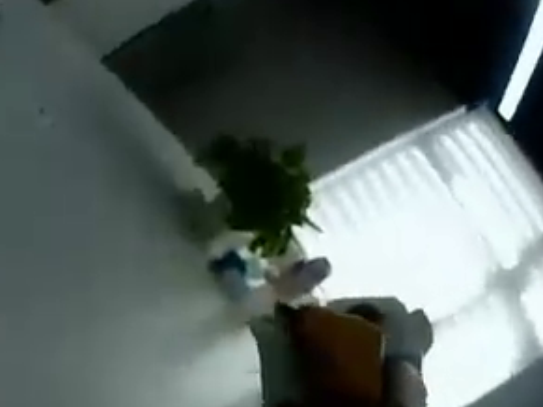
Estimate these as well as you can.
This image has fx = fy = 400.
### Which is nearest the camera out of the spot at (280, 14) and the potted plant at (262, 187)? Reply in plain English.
Of the potted plant at (262, 187) and the spot at (280, 14), the one nearer the lens is the potted plant at (262, 187).

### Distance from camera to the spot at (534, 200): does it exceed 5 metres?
No.

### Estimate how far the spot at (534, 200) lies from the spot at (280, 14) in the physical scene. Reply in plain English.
The segment joining the spot at (280, 14) and the spot at (534, 200) has a length of 2.50 metres.

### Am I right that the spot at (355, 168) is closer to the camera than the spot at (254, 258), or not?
No.

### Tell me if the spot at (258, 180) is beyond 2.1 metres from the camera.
No.

